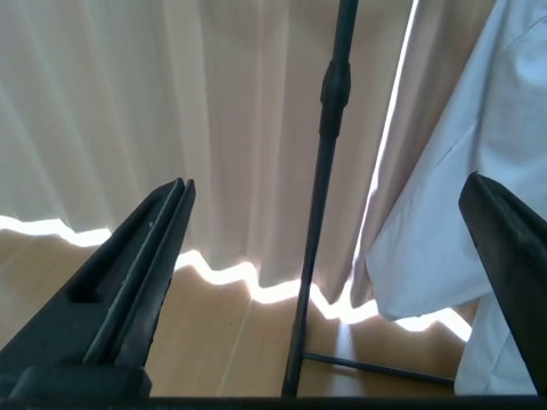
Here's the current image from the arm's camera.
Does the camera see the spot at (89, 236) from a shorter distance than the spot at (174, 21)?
No.
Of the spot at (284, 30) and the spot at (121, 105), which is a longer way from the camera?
The spot at (121, 105).
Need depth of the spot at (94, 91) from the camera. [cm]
86.4 centimetres.
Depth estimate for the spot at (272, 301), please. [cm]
117.4 centimetres.
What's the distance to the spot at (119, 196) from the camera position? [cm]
110.3 centimetres.
